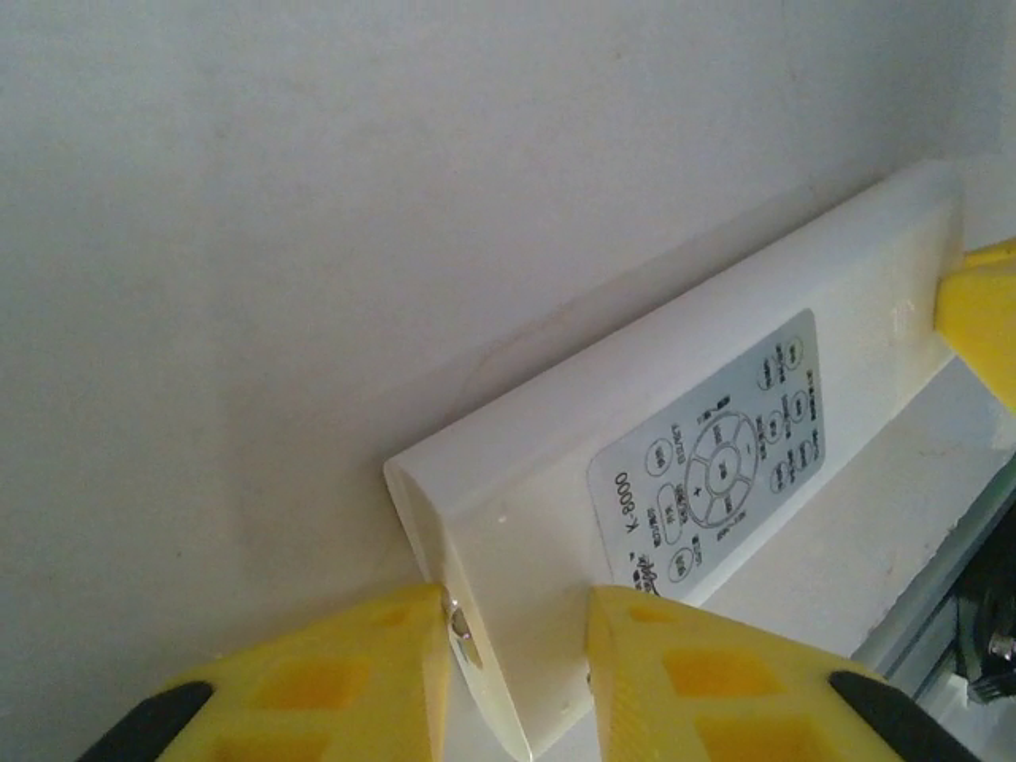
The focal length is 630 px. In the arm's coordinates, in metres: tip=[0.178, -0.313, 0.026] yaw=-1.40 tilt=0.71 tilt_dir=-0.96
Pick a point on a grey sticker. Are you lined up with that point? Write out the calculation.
Grey sticker: pixel (718, 461)
Where the gripper would land if lowered straight down: (519, 612)
Gap right in the picture: about 0.040 m
Gap up in the picture: about 0.018 m
Picture right, in the arm's axes = (cos(yaw), sin(yaw)) = (cos(-1.40), sin(-1.40)) = (0.170, -0.985)
Picture up, in the arm's axes = (-sin(yaw), cos(yaw)) = (0.985, 0.170)
Move = gap right * picture right + gap up * picture up = 0.040 * (0.170, -0.985) + 0.018 * (0.985, 0.170) = (0.025, -0.036) m
New position = tip + move = (0.178, -0.313) + (0.025, -0.036) = (0.203, -0.349) m
Length of the move = sqrt(0.025^2 + (-0.036)^2) = 0.044 m
Lined up (within 0.02 m)? 0.044 >= 0.02, so no
